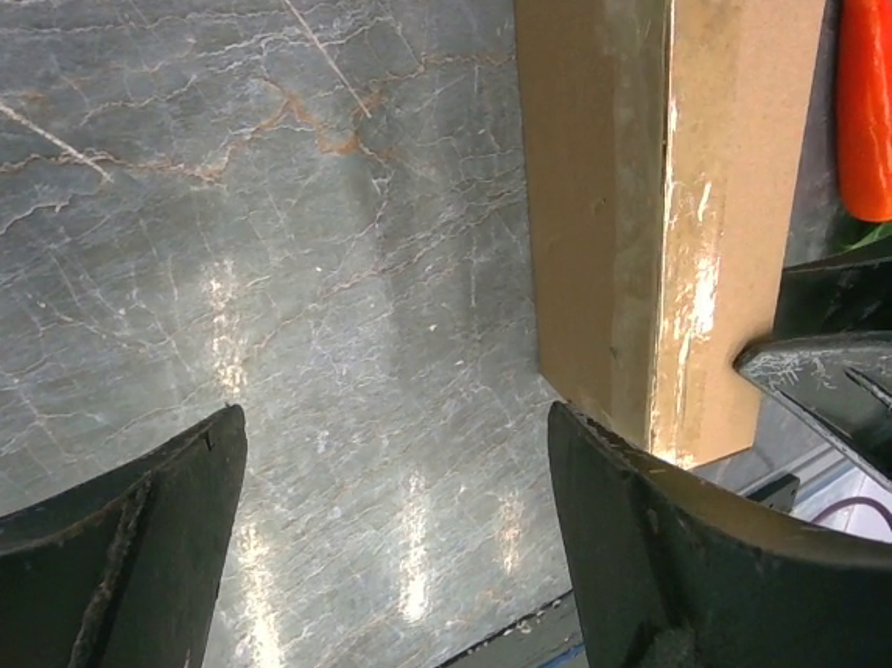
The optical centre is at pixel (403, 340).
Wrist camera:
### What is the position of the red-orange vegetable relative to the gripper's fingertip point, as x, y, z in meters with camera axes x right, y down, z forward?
[0.264, -0.200, 0.193]

